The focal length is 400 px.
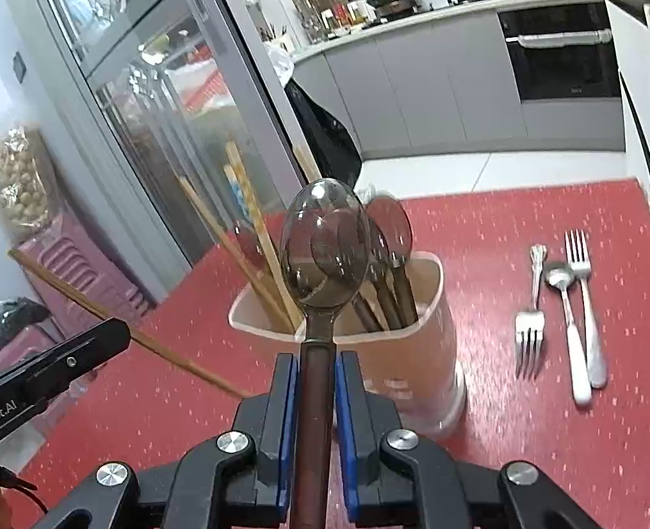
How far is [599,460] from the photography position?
20.8cm

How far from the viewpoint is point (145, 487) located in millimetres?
67

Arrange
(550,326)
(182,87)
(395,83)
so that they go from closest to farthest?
(550,326)
(182,87)
(395,83)

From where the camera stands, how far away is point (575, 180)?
1.440m

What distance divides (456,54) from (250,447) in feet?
6.620

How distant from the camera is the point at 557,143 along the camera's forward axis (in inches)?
64.58

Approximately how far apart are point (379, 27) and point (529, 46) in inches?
31.03

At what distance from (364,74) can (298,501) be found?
2257 mm

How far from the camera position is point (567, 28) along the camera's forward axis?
1.255 metres

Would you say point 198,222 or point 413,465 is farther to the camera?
point 198,222

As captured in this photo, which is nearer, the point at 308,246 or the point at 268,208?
the point at 308,246

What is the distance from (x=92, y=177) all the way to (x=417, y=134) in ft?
5.532

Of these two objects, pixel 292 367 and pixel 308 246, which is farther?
pixel 308 246

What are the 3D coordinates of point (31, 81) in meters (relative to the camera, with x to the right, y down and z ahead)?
(-1.050, -0.664, 1.008)

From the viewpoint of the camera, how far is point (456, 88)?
1787 mm

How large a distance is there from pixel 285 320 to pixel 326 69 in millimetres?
2173

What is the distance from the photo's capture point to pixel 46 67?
35.70 inches

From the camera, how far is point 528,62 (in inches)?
57.87

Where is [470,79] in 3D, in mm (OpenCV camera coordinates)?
(724, -914, 1706)

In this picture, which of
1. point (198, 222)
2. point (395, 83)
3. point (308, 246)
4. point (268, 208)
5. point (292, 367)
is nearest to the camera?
point (292, 367)

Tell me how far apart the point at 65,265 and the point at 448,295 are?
146.1cm

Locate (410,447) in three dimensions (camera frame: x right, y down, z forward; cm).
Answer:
(1.9, 3.9, 7.7)

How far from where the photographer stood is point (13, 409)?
110 millimetres
